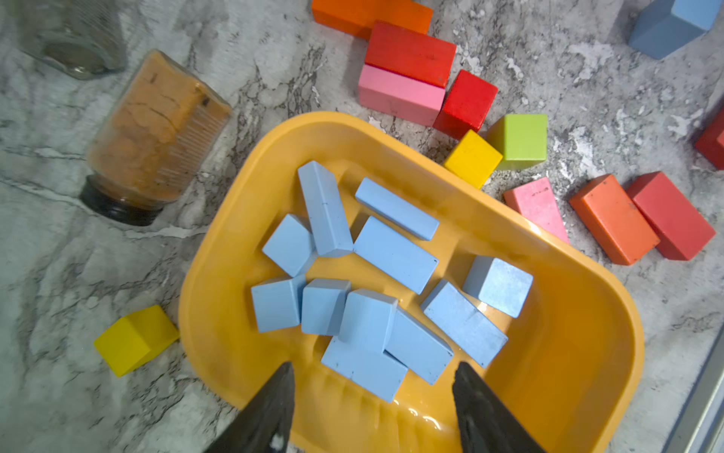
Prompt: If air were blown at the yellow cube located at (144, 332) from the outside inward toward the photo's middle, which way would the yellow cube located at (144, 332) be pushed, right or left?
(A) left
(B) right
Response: B

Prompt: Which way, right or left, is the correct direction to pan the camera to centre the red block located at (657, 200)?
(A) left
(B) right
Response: B

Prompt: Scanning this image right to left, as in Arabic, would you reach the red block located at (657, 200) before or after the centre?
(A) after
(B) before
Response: B

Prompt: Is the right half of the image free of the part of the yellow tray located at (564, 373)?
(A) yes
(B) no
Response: B

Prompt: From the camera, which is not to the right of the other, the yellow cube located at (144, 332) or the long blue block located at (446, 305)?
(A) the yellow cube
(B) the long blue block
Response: A

